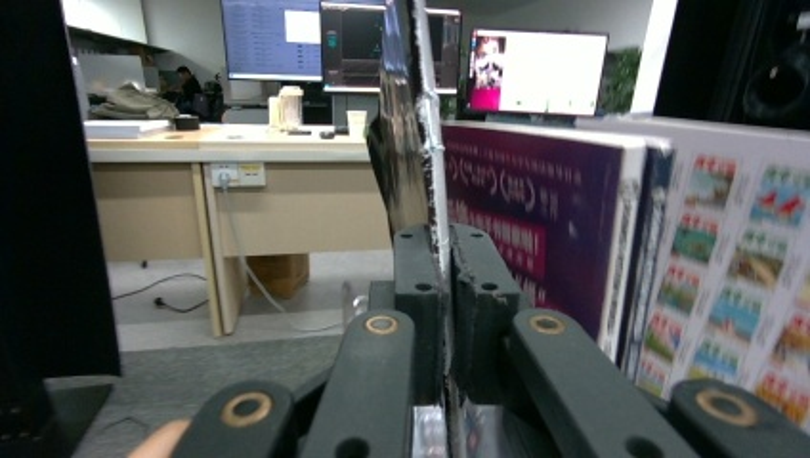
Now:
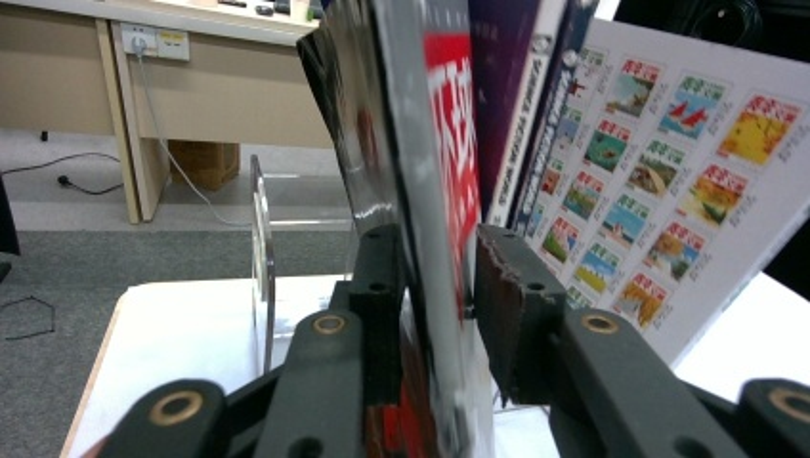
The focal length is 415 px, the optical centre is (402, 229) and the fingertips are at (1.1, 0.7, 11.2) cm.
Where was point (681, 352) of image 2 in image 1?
out of view
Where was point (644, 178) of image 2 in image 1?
[746, 269]
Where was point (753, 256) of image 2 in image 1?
out of view
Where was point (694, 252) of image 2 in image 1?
out of view
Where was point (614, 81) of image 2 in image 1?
[687, 176]
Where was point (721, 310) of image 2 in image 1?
out of view
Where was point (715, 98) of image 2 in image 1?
[807, 185]
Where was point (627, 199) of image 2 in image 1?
[731, 293]
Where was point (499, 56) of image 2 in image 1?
[586, 198]
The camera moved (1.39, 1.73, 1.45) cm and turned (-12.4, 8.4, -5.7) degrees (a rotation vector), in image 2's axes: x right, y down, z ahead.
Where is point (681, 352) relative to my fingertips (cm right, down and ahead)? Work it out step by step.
Same point in image 1: out of view, so can't triangulate
Depth: about 23.5 cm
Right of the camera: about 16.0 cm
Down from the camera: about 7.1 cm
Offset = (right, down, depth) - fingertips = (16.0, 7.1, 23.5) - (1.1, 0.7, 11.2) = (14.9, 6.4, 12.3) cm
Between the fingers? no
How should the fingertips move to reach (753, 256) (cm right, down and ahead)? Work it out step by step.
Same point in image 1: out of view, so can't triangulate
Depth: about 20.4 cm
Right of the camera: about 17.5 cm
Down from the camera: about 1.4 cm
Offset = (right, down, depth) - fingertips = (17.5, 1.4, 20.4) - (1.1, 0.7, 11.2) = (16.4, 0.7, 9.2) cm
Between the fingers? no
